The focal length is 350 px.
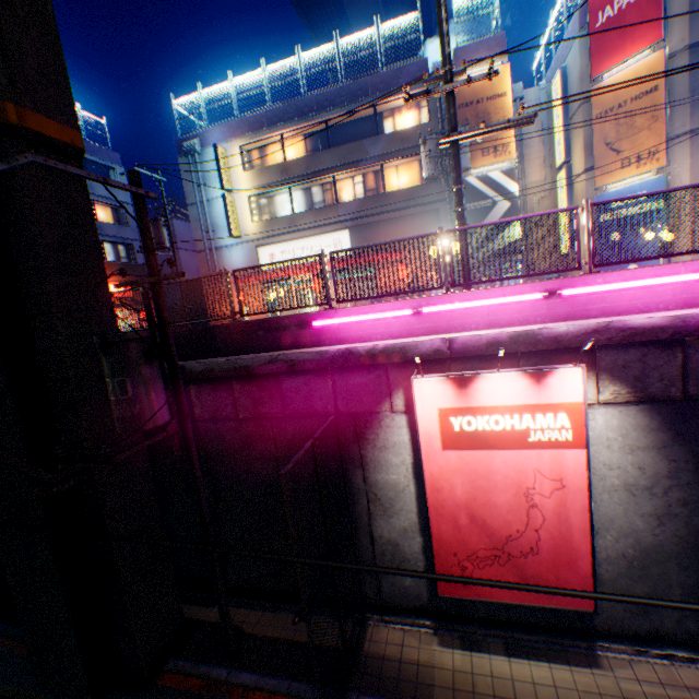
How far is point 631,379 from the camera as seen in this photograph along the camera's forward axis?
5.87 metres

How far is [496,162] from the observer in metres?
17.5

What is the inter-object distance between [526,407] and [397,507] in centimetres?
353

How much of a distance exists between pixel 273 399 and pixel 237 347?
1.56 meters

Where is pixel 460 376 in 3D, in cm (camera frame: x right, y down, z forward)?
(190, 46, 600)

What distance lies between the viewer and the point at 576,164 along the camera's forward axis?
17.6 meters

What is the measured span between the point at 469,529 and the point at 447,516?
0.44 metres

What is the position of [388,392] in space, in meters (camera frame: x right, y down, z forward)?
(0.78, 0.87, 7.06)

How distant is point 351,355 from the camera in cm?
696

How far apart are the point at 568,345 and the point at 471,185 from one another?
14941 millimetres

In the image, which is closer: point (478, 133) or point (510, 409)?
point (510, 409)

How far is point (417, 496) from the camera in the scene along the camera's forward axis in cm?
730

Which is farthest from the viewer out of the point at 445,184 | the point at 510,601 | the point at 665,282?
the point at 445,184

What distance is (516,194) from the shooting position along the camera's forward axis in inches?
690

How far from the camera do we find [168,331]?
658cm

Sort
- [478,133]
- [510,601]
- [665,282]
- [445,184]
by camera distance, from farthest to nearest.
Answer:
1. [445,184]
2. [478,133]
3. [510,601]
4. [665,282]

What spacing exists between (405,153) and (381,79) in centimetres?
402

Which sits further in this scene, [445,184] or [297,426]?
[445,184]

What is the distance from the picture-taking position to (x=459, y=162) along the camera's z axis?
7.26 m

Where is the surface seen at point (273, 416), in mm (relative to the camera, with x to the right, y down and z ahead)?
(-1713, 1516, 7887)

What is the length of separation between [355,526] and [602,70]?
20839 mm

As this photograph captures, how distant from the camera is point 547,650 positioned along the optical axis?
6.79 m

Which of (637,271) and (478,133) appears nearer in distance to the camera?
(637,271)
